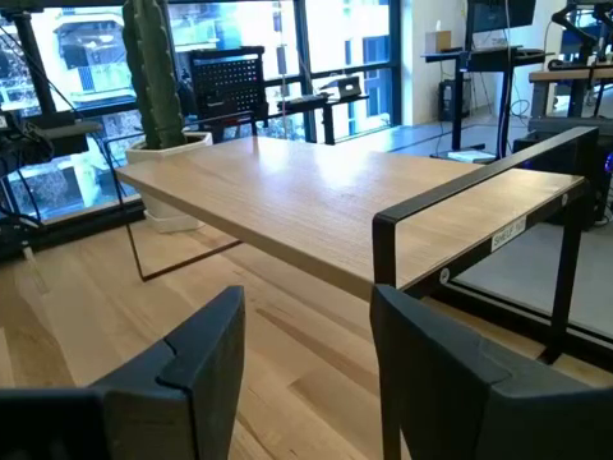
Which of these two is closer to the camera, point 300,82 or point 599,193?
point 599,193

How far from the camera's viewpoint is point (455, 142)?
13.032 ft

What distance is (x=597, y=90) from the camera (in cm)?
285.7

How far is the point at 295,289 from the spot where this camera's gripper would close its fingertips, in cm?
36.8

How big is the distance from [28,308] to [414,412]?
529 millimetres

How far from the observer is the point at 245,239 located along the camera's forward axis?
260mm

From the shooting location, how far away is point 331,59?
14.706 feet

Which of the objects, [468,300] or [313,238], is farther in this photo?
[468,300]

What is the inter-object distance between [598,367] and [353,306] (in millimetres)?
205

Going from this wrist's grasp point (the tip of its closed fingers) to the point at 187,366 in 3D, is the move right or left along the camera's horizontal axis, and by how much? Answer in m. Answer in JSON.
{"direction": "left", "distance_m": 0.021}

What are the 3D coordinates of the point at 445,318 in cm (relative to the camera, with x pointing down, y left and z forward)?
(1.8, -2.8, 8.6)

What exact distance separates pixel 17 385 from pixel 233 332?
37.8 cm

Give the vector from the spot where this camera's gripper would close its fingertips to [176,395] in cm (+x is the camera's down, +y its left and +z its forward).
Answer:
(0.3, 1.9, -5.6)

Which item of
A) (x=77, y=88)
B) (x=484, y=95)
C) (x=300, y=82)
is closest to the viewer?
(x=77, y=88)

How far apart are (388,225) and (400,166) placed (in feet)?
0.622

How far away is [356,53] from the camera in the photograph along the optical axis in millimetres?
4631

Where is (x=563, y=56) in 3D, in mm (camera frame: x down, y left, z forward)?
(-1190, -1759, 2963)

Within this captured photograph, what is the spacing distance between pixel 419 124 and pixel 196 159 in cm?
510.8

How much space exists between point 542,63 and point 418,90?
1917 millimetres

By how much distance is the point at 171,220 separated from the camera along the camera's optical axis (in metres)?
0.660

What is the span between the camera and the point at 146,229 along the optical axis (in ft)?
2.262

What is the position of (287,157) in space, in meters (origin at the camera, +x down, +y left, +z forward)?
(-0.076, 0.020, 0.437)

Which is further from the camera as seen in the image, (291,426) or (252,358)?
(252,358)

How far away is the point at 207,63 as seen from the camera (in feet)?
7.515

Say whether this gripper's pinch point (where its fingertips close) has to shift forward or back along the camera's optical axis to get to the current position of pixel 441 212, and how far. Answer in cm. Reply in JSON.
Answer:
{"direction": "forward", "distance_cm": 15.0}

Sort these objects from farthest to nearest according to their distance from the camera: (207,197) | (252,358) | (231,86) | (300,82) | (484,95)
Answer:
(484,95)
(300,82)
(231,86)
(252,358)
(207,197)

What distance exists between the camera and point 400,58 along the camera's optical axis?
194.47 inches
